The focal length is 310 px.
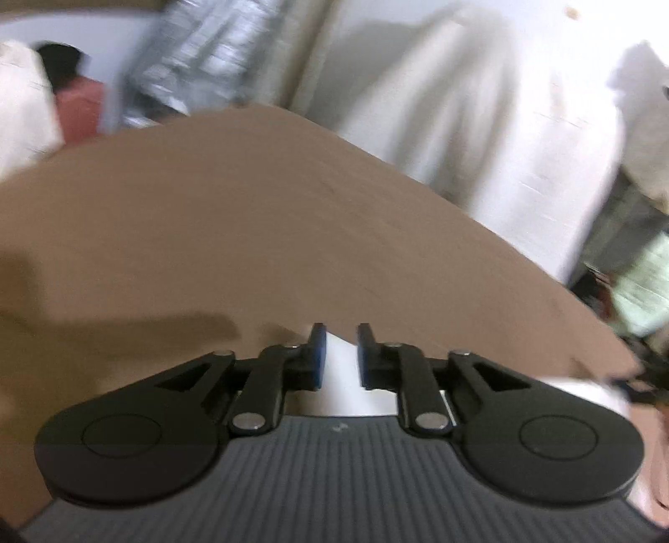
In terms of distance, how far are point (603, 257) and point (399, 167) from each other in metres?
0.849

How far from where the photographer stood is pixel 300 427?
0.061m

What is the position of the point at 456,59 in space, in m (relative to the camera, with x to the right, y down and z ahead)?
(0.332, -0.601, 0.664)

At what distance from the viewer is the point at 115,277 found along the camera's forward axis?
0.180 meters

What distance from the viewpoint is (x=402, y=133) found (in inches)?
32.52

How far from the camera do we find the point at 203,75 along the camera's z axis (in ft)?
2.358

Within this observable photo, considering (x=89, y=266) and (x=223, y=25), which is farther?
(x=223, y=25)

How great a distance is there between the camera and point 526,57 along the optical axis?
0.573 meters

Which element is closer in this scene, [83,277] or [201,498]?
[201,498]

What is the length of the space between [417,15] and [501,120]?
60.7cm

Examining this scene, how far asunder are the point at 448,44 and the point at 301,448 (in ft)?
3.203

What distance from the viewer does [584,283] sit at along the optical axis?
3.082 ft

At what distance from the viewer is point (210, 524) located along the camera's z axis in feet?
0.117

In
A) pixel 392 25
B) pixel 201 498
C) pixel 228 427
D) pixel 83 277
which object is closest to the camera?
pixel 201 498

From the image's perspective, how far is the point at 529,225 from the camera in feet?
2.496

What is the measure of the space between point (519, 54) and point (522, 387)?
92.7 cm

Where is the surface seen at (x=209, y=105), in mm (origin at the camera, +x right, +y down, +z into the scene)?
(-404, -537, 816)
